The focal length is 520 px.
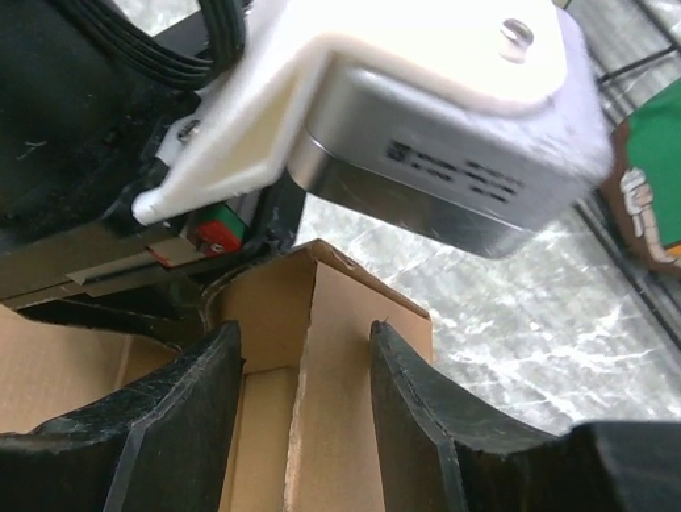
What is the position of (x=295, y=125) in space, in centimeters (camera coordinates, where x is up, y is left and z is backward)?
(1.8, 0.6, -7.1)

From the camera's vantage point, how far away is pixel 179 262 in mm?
101

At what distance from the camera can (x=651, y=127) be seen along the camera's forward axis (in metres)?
0.31

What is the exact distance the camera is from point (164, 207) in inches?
3.46

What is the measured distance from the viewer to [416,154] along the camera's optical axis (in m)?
0.07

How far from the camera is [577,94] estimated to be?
0.243 ft

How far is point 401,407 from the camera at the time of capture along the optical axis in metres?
0.09

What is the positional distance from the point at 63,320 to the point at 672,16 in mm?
528

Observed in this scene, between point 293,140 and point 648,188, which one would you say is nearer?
point 293,140

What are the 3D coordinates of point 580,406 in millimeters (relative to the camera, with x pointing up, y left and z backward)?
(-90, -144, -311)

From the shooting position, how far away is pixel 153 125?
10.1 centimetres

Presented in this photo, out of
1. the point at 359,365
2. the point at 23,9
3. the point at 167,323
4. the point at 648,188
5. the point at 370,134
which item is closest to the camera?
the point at 370,134

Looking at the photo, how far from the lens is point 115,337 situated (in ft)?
0.86

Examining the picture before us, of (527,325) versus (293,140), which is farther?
(527,325)

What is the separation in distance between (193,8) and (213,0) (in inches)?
12.56

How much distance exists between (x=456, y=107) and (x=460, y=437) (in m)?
0.04

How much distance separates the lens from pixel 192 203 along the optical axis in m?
0.09

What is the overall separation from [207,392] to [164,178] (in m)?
0.04

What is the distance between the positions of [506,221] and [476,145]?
15 millimetres

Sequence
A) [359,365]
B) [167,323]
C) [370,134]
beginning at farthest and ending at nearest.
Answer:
1. [167,323]
2. [359,365]
3. [370,134]

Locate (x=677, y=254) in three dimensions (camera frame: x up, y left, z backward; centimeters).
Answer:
(0.1, -20.1, -31.3)

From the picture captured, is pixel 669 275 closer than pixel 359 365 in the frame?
No

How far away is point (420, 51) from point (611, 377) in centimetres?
32.0
